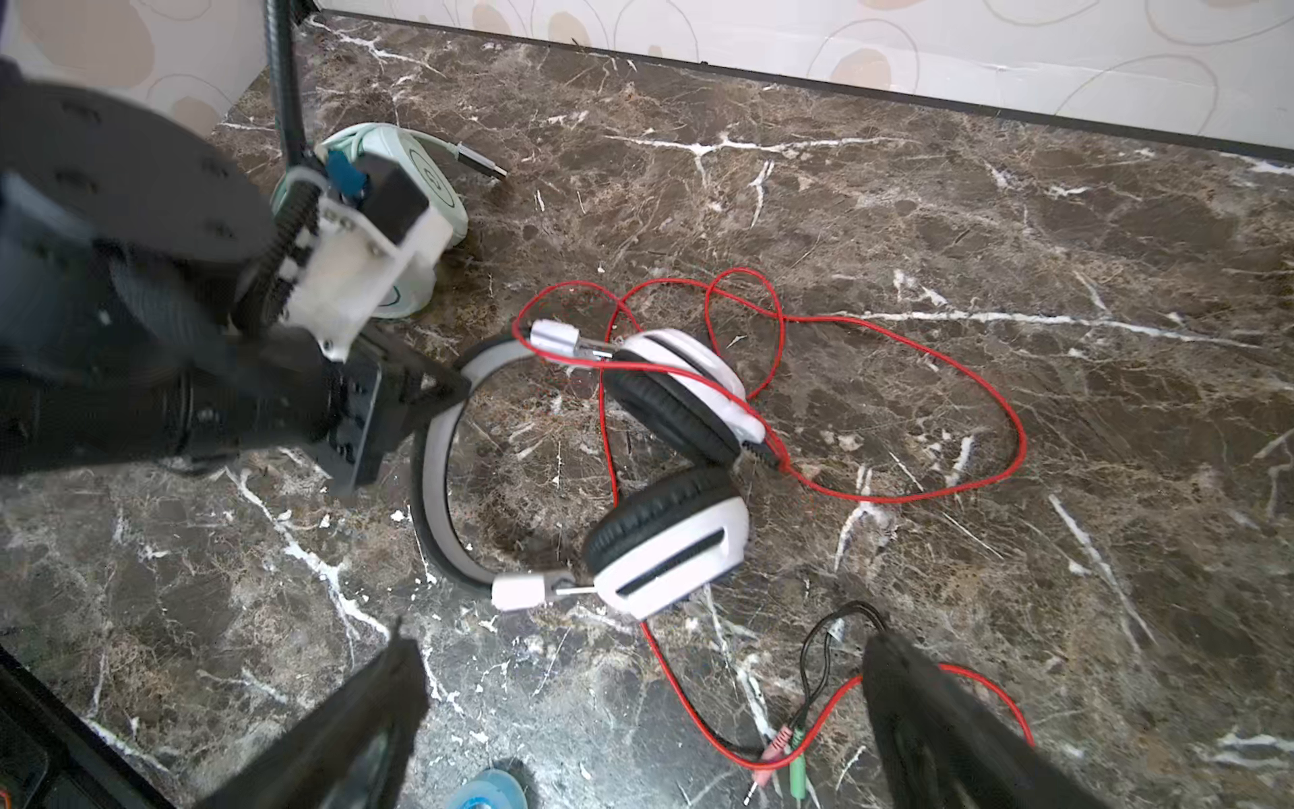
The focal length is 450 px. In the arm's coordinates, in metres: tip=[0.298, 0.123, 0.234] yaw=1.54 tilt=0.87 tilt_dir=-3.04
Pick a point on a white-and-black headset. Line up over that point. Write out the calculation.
White-and-black headset: pixel (667, 541)
Spot straight below the gripper: (694, 617)
Error right in the image: about -0.005 m
Error up in the image: about 0.034 m
Image right, in the arm's axes = (cos(yaw), sin(yaw)) = (cos(1.54), sin(1.54)) = (0.031, 1.000)
Image up, in the arm's axes = (-sin(yaw), cos(yaw)) = (-1.000, 0.031)
Move = error right * image right + error up * image up = -0.005 * (0.031, 1.000) + 0.034 * (-1.000, 0.031) = (-0.034, -0.004) m
Target = tip + move = (0.298, 0.123) + (-0.034, -0.004) = (0.264, 0.119) m
Length of the move = sqrt((-0.034)^2 + (-0.004)^2) = 0.034 m
Lined up already (within 0.02 m)? 0.034 >= 0.02, so no
